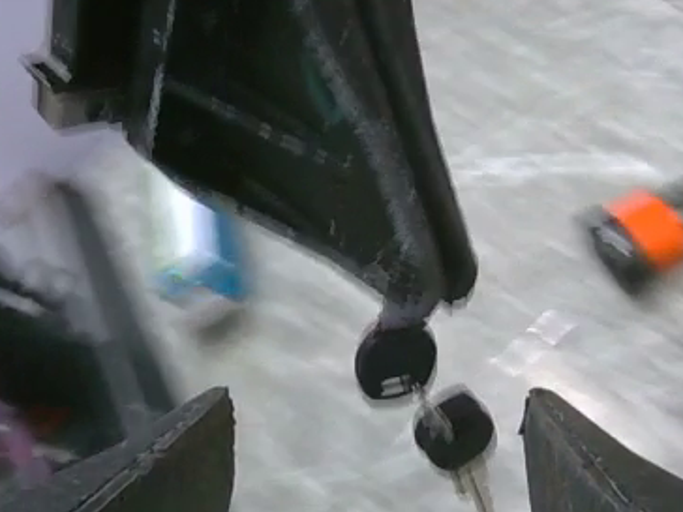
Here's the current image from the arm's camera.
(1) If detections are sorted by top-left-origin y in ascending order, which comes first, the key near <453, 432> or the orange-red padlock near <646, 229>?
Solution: the orange-red padlock
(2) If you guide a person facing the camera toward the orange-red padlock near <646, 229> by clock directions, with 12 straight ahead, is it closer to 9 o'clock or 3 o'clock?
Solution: 9 o'clock
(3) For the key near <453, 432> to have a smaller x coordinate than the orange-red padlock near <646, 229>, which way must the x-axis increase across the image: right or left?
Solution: right
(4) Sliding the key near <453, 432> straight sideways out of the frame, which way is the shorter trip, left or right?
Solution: right
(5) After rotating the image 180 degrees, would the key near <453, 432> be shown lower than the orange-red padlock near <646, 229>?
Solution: no
